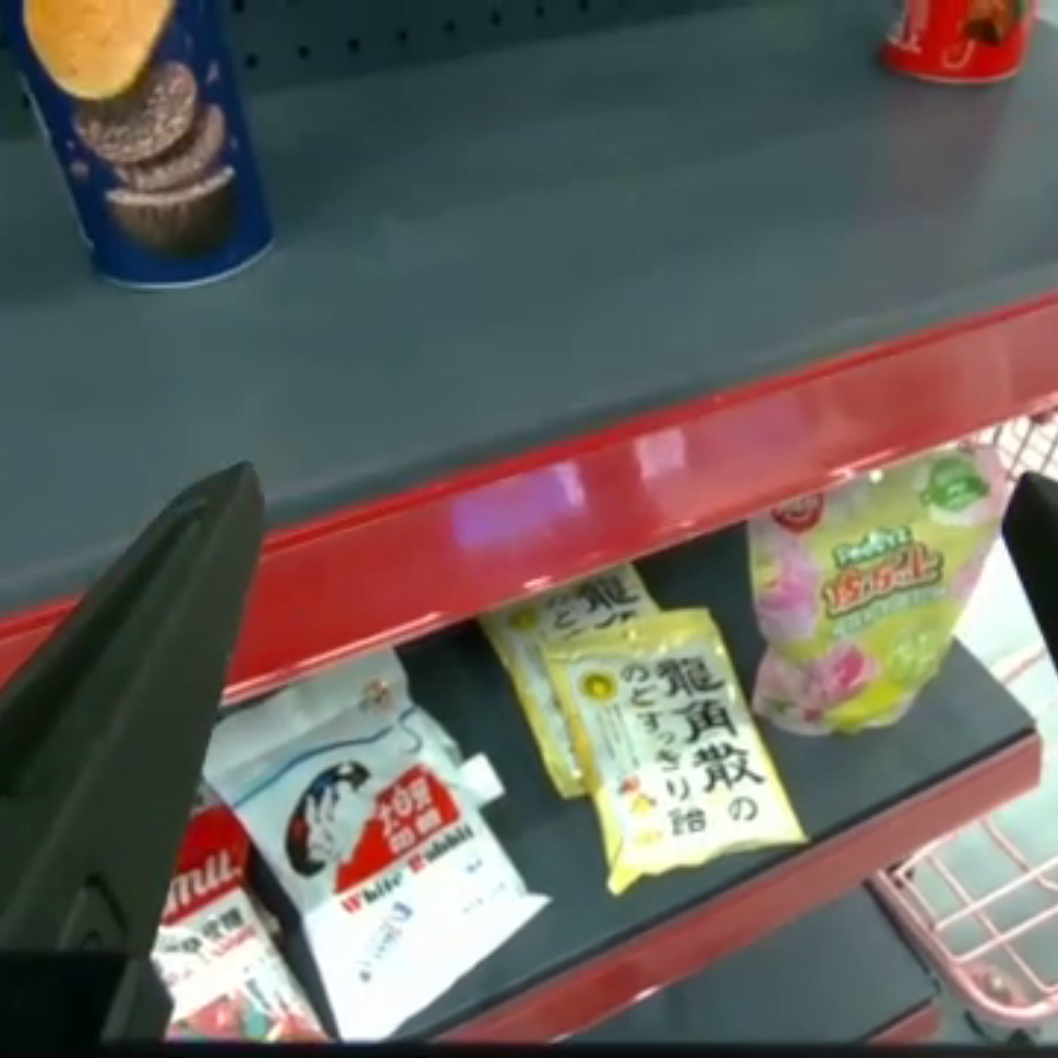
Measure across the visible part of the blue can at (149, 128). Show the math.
Real span: about 6.1 cm
Edges: (58, 155), (239, 103)
Span in the image = sqrt((239 - 58)^2 + (155 - 103)^2) = 188 px
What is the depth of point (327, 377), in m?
0.291
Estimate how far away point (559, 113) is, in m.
0.437
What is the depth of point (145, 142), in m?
0.297
